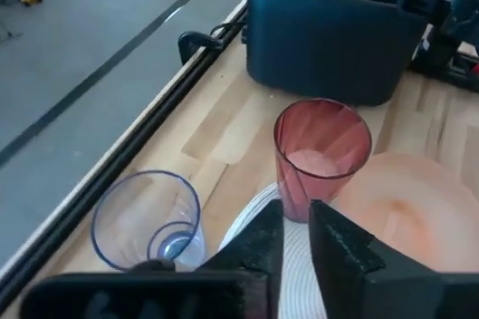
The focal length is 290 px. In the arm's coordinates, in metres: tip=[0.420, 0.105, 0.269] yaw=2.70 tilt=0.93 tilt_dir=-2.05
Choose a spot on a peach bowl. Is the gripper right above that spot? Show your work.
Peach bowl: pixel (405, 198)
Spot straight below the gripper: (267, 308)
Error right in the image ≈ 0.192 m
Error up in the image ≈ 0.137 m
Image right, in the arm's axes = (cos(yaw), sin(yaw)) = (cos(2.70), sin(2.70)) = (-0.904, 0.427)
Image up, in the arm's axes = (-sin(yaw), cos(yaw)) = (-0.427, -0.904)
Move = error right · image right + error up · image up = 0.192 · (-0.904, 0.427) + 0.137 · (-0.427, -0.904) = (-0.232, -0.042) m
Target = tip + move = (0.420, 0.105) + (-0.232, -0.042) = (0.188, 0.063) m
Length of the move = √((-0.232)² + (-0.042)²) = 0.236 m
Lined up (within 0.02 m)? 0.236 ≥ 0.02, so no
